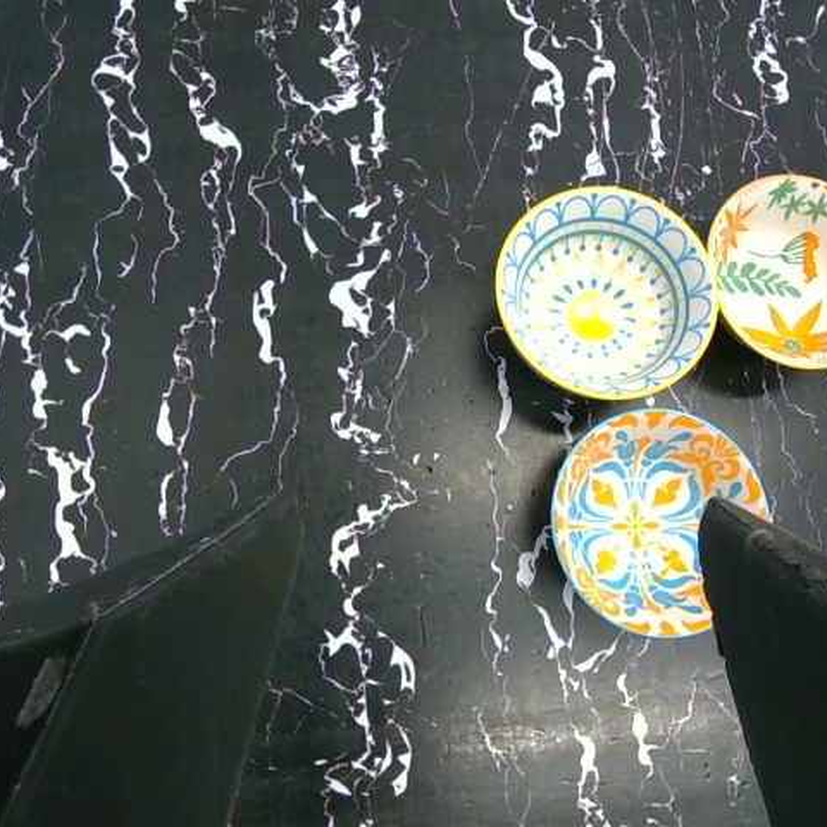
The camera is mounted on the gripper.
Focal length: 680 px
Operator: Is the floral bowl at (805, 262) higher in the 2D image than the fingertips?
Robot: Yes.
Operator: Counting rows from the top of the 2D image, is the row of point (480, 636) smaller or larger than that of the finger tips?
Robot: Larger.
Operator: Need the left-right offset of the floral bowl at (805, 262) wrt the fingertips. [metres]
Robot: 0.198 meters to the right.
